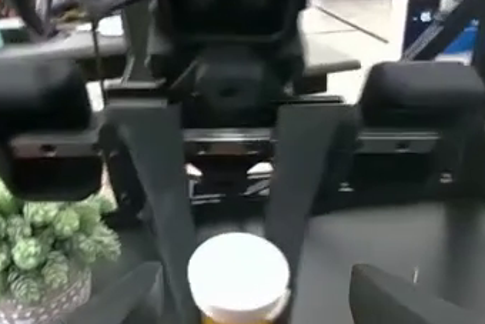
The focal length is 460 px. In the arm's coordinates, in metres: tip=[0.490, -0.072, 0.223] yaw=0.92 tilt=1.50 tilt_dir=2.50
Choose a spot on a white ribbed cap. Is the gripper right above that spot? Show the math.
White ribbed cap: at (238, 266)
Going straight down, the gripper lands at: (260, 311)
Gap right in the image ≈ -0.005 m
Gap up in the image ≈ 0.014 m
Image right, in the arm's axes = (cos(yaw), sin(yaw)) = (cos(0.92), sin(0.92)) = (0.606, 0.796)
Image up, in the arm's axes = (-sin(yaw), cos(yaw)) = (-0.796, 0.606)
Move = gap right × image right + gap up × image up = -0.005 × (0.606, 0.796) + 0.014 × (-0.796, 0.606) = (-0.014, 0.005) m
Goal = tip + move = (0.490, -0.072) + (-0.014, 0.005) = (0.476, -0.067) m
Distance to move = √((-0.014)² + 0.005²) = 0.015 m
Lined up (within 0.02 m)? 0.015 < 0.02, so yes
